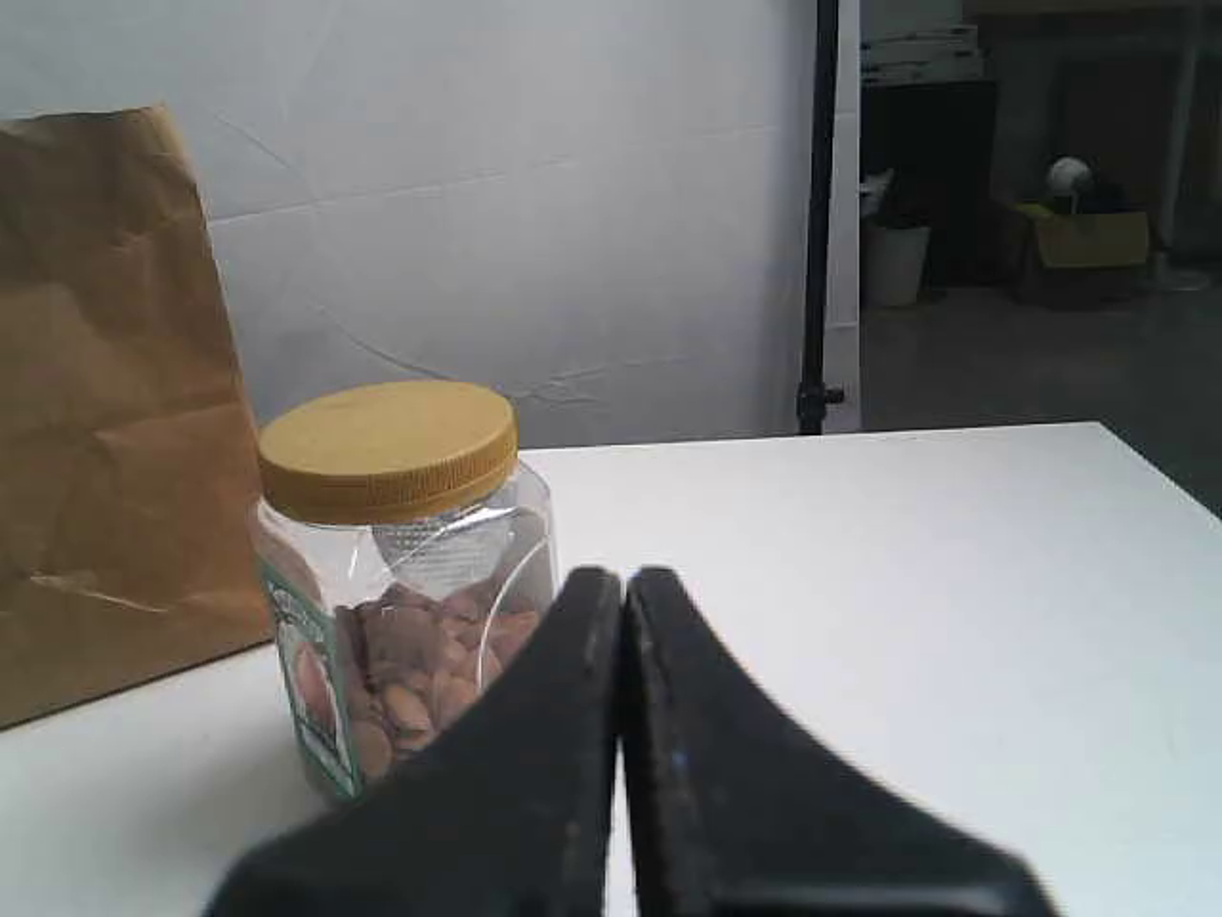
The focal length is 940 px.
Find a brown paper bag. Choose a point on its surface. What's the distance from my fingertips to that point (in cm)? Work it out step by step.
Where the fingertips would meet: pixel (621, 684), depth ≈ 12.0 cm
Brown paper bag: pixel (107, 402), depth ≈ 43.0 cm
Ahead = object depth - fingertip depth = 43.0 - 12.0 = 31.0 cm
Right of the fingertips ≈ -22.8 cm
Down from the fingertips ≈ -4.2 cm
Distance = sqrt(ahead^2 + right^2 + down^2) = sqrt(31.0^2 + (-22.8)^2 + (-4.2)^2) = 38.7 cm
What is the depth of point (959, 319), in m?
3.032
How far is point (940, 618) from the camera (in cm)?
48.2
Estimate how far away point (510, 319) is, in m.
0.906
